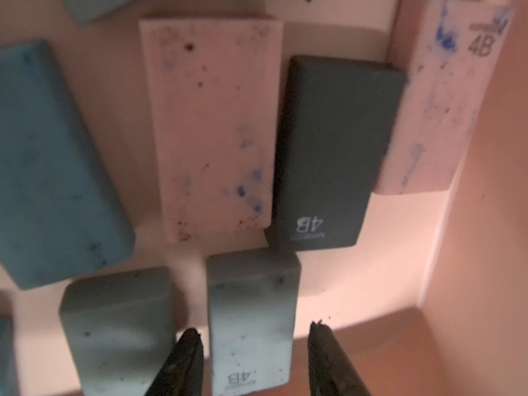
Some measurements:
the pale grey eraser at (252, 278) separation from fingertips	26 millimetres
shift to point the fingers at the dark grey eraser at (342, 97)	18 millimetres right, 68 millimetres up
fingers to the dark grey eraser at (342, 97) forward along the tool axis	5 millimetres
